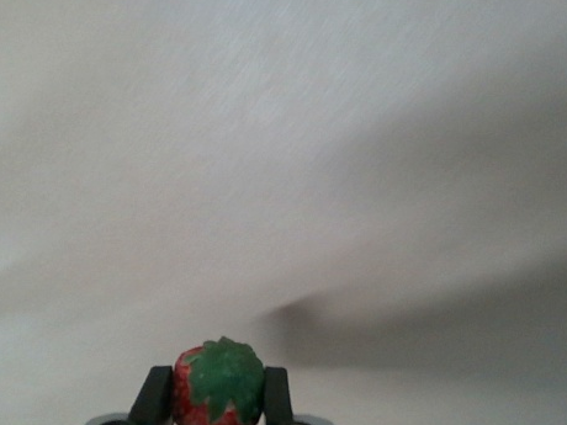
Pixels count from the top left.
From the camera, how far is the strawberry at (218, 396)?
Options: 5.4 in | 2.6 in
5.4 in
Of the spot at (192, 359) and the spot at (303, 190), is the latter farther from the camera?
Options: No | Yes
Yes
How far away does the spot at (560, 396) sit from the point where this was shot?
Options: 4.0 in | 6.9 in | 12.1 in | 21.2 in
6.9 in
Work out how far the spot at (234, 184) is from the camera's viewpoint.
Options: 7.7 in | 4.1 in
7.7 in
